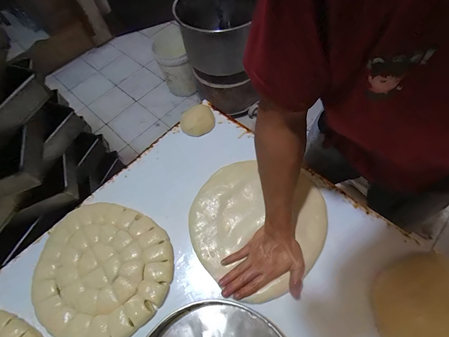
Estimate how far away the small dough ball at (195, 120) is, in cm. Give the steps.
Opposite edges: (179, 120), (215, 120)
Actual span ~ 10.8 cm
Span in the image = 215 - 179 = 36 px
Focal length ~ 240 px
Distance from the camera = focal length * actual span / span in the image = 240 * 10.8 / 36 = 72.0 cm
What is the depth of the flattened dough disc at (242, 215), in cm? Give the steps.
Opposite edges: (252, 160), (252, 304)
Actual span ~ 33.9 cm
Span in the image = 304 - 160 = 144 px
Distance from the camera = focal length * actual span / span in the image = 240 * 33.9 / 144 = 56.5 cm
